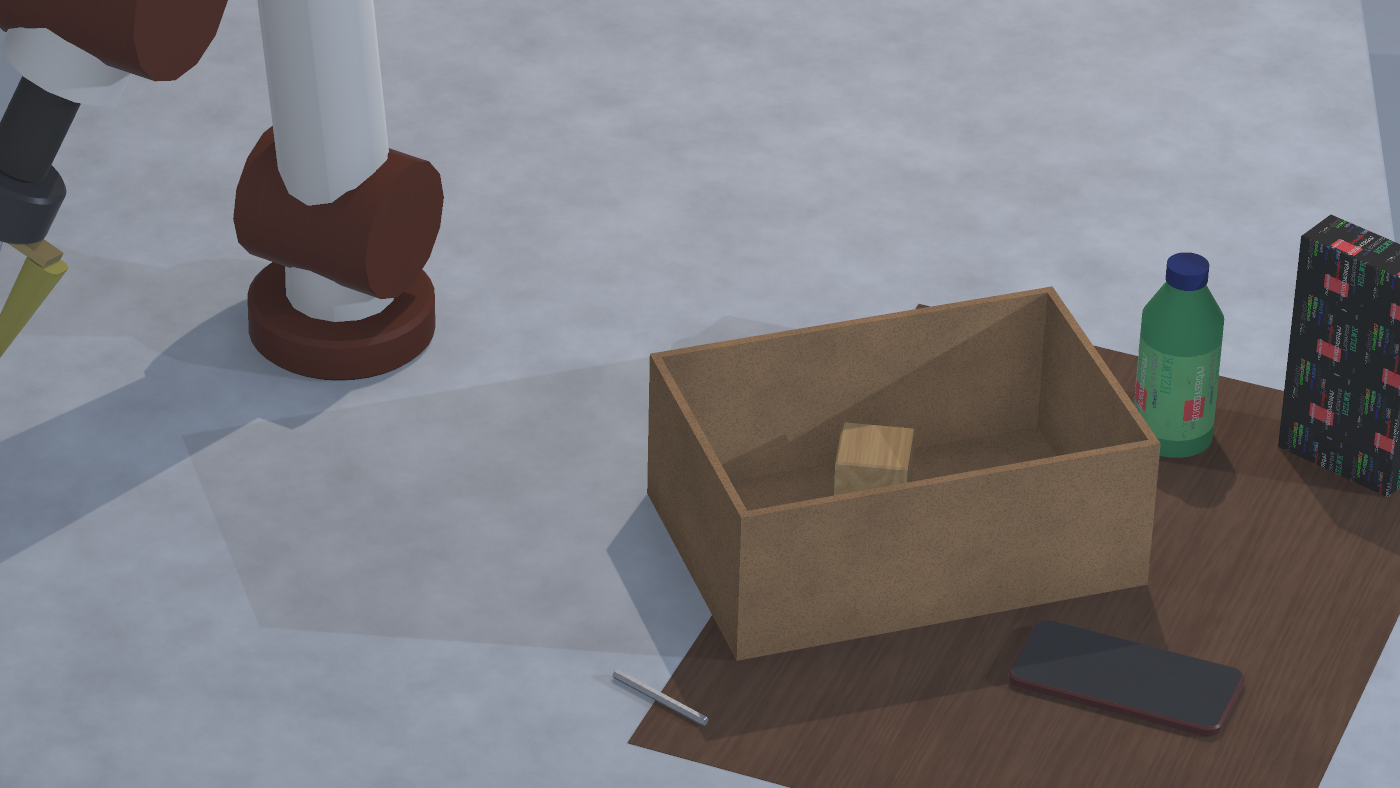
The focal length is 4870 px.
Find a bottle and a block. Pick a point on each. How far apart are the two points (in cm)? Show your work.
Bottle: pixel (1180, 358), depth ≈ 344.7 cm
Block: pixel (872, 457), depth ≈ 339.7 cm
Gap across the image ≈ 23.0 cm
Depth gap = 344.7 - 339.7 = 5.0 cm
Straight-line distance = √(gap across the image² + depth gap²) = √(23.0² + 5.0²) = 23.5 cm
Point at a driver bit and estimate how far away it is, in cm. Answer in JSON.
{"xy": [660, 697], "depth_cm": 325.0}
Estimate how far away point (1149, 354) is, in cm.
346.0
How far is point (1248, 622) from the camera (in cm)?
334.0
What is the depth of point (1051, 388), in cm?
347.7
